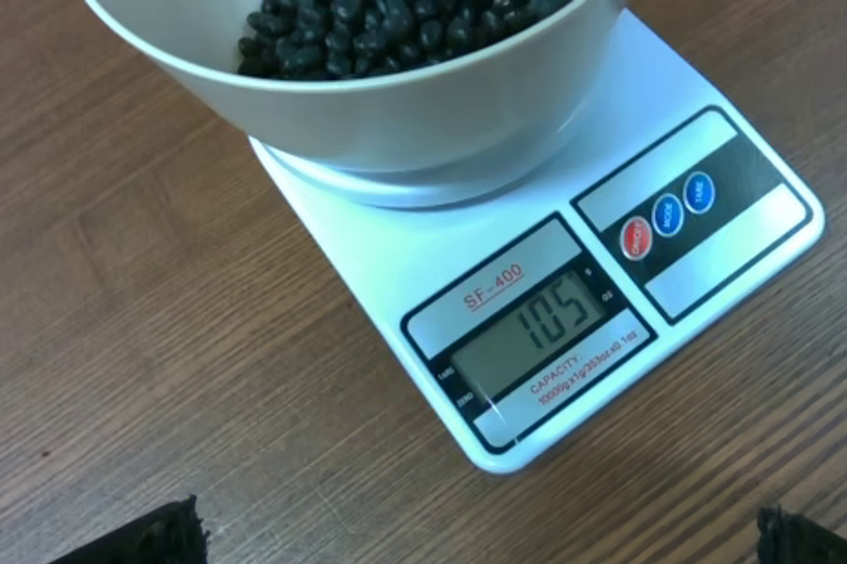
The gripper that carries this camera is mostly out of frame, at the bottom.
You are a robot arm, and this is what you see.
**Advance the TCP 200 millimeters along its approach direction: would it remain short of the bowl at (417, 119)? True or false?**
False

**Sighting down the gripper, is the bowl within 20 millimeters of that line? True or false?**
False

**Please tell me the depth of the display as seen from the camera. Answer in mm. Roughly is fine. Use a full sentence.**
In this image, the depth of the display is roughly 198 millimeters.

